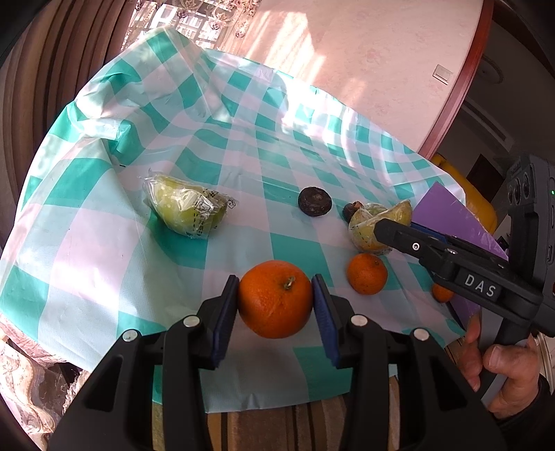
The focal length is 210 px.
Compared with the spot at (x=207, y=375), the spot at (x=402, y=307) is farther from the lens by 10.7 cm.
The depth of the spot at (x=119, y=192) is 11.7 cm.
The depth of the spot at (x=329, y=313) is 8.1 cm.
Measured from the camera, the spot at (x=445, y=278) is 8.4 cm away.
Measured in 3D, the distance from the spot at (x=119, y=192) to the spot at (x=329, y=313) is 14.7 cm.
